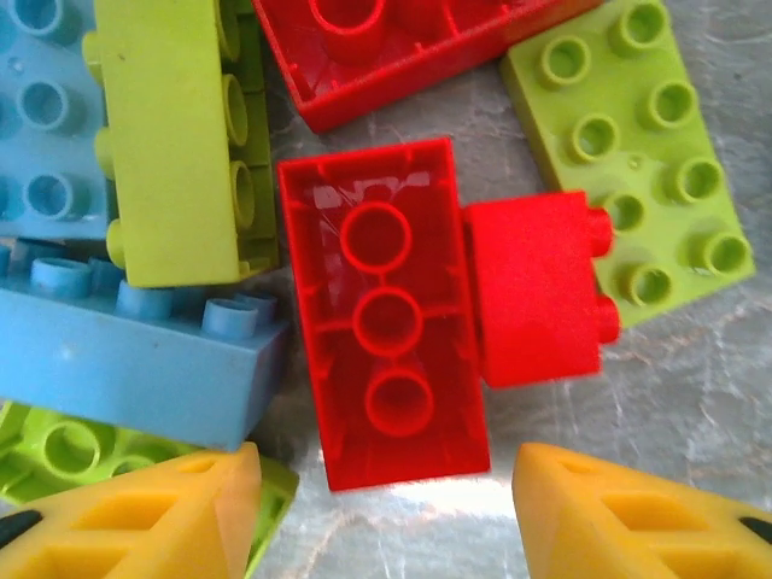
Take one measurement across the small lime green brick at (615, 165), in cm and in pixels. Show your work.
Real size ≈ 3.2 cm
Edge pixels: (556, 190), (706, 128)
Size in pixels = √((706 - 556)² + (190 - 128)²) = 162 px
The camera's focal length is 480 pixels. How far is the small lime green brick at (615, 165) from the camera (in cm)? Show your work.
Depth = focal length · real size / size in pixels = 480 · 3.2 / 162 = 9.5 cm
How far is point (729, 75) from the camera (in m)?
0.104
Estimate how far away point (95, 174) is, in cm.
8.8
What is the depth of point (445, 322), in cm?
9.4
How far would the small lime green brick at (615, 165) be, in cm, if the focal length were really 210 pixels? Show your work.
Depth = focal length · real size / size in pixels = 210 · 3.2 / 162 = 4.1 cm
